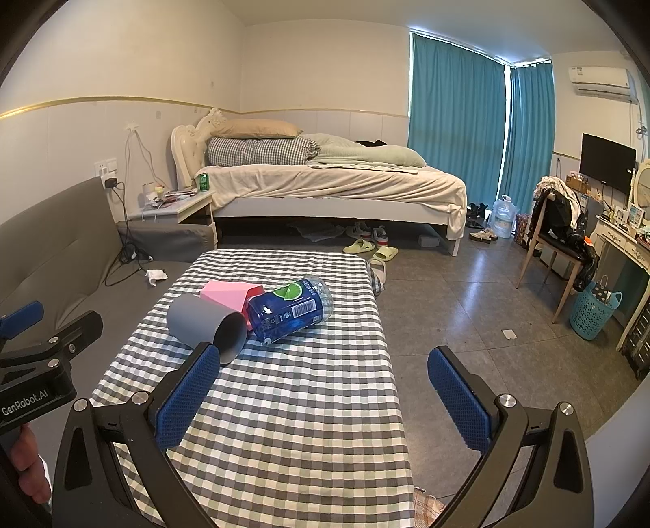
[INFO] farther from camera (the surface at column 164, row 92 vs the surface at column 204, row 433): the surface at column 164, row 92
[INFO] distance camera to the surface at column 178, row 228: 94.5 cm
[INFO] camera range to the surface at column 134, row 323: 61.1 cm
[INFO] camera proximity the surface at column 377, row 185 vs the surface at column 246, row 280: the surface at column 246, row 280
